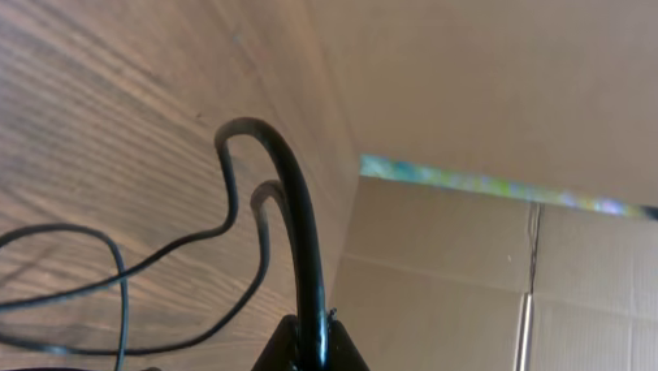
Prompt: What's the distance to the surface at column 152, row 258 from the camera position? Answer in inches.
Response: 13.9

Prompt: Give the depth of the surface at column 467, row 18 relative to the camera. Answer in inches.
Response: 21.5

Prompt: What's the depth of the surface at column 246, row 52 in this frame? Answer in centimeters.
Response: 44.5

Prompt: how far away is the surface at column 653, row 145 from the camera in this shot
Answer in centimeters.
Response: 70.9

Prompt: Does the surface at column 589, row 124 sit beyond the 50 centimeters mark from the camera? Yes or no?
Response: yes

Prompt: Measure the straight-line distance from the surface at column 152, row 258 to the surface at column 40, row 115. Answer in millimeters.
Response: 155

